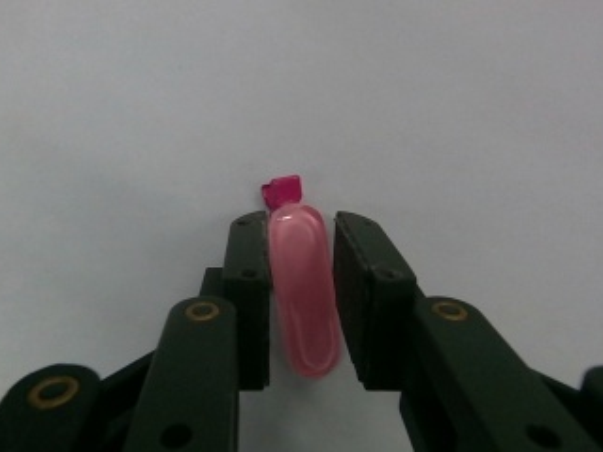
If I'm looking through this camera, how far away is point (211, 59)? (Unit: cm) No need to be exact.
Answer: 11
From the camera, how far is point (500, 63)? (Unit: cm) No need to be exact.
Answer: 12
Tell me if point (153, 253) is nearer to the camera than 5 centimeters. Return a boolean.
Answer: false
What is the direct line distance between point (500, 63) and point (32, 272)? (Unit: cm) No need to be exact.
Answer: 14
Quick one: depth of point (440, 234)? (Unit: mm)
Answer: 117
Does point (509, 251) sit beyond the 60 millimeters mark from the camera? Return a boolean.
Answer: true
